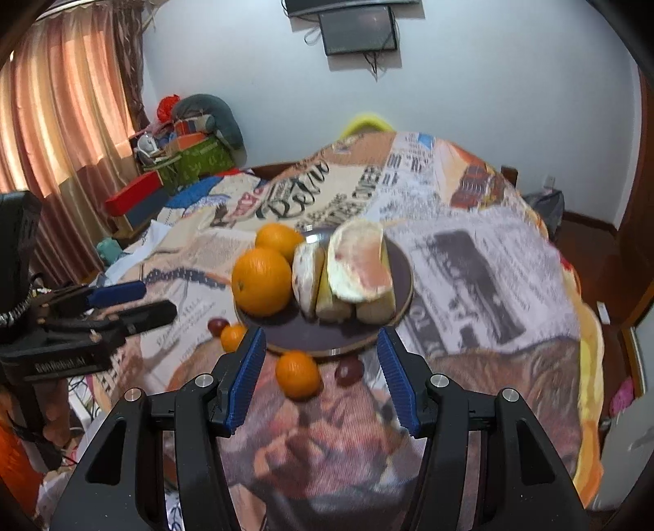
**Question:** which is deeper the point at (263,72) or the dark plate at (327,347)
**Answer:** point at (263,72)

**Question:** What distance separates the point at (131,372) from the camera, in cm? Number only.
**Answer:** 21

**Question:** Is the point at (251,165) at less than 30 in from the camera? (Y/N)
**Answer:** N

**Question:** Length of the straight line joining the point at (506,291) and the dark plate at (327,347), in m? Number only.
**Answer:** 0.22

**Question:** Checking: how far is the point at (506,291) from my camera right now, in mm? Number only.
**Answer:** 239

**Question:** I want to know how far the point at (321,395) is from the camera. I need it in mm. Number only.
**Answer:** 186

